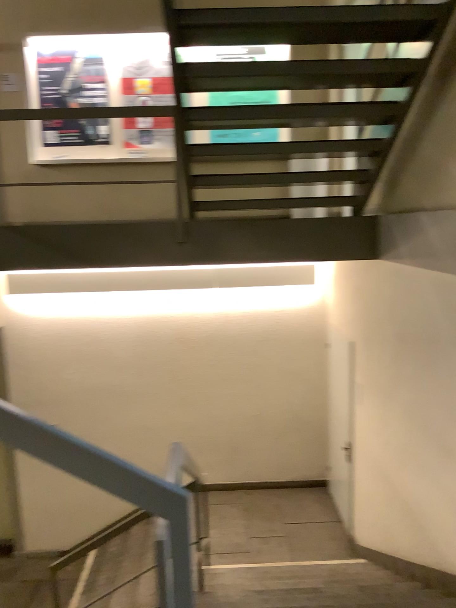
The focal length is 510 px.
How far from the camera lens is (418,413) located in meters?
3.85

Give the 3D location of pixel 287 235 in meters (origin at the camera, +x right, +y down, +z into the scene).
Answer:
(0.49, -0.51, 4.14)

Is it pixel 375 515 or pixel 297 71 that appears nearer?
pixel 297 71

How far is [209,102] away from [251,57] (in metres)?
0.41

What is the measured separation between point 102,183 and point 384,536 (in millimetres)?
3367

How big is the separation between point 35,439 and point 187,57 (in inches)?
91.7

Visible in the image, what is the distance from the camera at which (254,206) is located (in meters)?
4.03

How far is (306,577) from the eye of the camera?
138 inches

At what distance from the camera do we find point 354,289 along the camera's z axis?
13.4ft

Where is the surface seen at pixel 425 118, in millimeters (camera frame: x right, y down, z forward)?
(1319, -1189, 3363)

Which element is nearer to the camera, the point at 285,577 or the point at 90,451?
the point at 90,451

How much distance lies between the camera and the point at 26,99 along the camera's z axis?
377 cm

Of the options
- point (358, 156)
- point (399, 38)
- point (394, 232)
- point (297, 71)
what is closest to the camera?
point (399, 38)

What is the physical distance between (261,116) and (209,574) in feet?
10.7

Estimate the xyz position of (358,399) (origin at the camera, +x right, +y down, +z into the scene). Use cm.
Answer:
(102, 79, 393)

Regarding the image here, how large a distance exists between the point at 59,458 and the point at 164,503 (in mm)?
283

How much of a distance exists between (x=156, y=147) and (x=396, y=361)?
96.3 inches

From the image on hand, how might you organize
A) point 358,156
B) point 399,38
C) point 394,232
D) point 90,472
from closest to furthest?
point 90,472, point 399,38, point 358,156, point 394,232

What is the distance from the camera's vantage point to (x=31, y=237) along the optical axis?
4082 mm

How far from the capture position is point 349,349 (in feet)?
14.5

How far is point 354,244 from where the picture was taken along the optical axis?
13.4 ft

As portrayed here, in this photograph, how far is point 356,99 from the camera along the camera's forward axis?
3291 mm

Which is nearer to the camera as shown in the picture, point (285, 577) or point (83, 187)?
point (285, 577)
